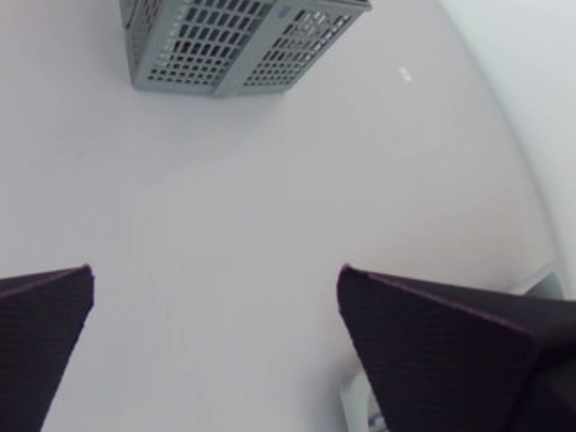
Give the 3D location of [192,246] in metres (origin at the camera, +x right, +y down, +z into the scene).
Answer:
(-0.062, 0.020, 0.261)

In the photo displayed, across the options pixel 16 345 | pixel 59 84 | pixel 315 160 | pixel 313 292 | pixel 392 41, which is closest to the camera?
pixel 16 345

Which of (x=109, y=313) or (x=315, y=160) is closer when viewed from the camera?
(x=109, y=313)

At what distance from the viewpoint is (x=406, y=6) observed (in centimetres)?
57.1

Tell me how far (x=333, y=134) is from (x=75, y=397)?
0.298 meters

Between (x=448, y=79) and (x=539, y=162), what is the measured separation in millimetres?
234

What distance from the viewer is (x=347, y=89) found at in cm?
40.3

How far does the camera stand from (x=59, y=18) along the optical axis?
25.6 centimetres

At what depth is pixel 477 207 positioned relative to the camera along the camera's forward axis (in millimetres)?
464

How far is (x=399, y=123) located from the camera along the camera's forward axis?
0.430m

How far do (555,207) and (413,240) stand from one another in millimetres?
407

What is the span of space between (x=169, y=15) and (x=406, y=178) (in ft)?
0.935

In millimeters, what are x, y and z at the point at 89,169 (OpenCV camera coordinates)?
(-128, -29, 238)

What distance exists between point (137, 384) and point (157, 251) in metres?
0.086

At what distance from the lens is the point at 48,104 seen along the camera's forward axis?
23.4 cm

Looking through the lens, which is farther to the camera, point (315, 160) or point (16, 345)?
point (315, 160)

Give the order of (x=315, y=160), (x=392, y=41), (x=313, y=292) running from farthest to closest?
(x=392, y=41)
(x=315, y=160)
(x=313, y=292)

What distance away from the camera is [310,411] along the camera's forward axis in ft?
0.874

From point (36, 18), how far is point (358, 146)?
12.13 inches

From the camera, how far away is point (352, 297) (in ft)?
0.329

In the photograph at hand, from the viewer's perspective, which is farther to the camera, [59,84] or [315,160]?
[315,160]

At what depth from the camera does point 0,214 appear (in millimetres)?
198

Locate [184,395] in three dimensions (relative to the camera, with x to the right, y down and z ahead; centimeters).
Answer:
(-5.9, 11.2, 22.6)
